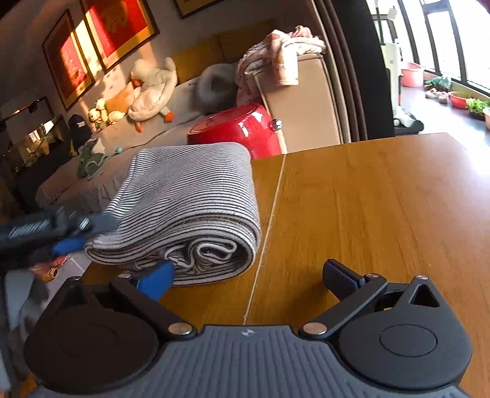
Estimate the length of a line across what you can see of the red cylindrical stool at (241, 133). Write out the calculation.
True size ≈ 24.2 cm
Edges: (188, 143), (275, 127)
Size in pixels = √((275 - 188)² + (143 - 127)²) = 88 px
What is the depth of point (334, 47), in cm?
69.0
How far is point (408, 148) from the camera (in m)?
0.236
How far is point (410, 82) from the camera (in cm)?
216.3
